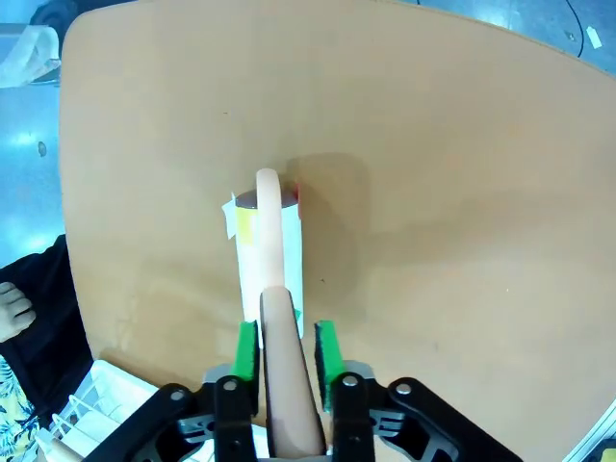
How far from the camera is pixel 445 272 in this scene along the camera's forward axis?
0.763 ft

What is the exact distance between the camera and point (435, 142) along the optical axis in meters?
0.201

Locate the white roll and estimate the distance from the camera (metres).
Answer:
(270, 248), 0.180 metres

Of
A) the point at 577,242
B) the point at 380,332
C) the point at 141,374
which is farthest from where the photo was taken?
the point at 141,374

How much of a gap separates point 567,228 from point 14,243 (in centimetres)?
233.8

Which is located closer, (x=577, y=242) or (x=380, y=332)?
(x=577, y=242)

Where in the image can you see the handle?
(283, 385)

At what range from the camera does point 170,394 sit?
0.095 m

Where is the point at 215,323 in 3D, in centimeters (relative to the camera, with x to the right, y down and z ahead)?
(-8.8, 8.1, 31.3)

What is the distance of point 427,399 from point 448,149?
0.156 m

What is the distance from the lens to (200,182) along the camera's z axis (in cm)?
25.8

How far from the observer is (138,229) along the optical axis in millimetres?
293

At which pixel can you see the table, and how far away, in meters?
(462, 192), 0.208 meters

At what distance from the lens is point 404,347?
0.878 feet

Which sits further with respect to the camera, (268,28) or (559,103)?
(268,28)

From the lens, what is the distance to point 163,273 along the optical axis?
0.306m

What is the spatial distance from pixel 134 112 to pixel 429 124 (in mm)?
225

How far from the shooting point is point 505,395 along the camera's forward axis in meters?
0.260

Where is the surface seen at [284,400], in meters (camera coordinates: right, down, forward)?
(-0.008, 0.050, 0.100)

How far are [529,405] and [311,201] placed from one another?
27.9cm
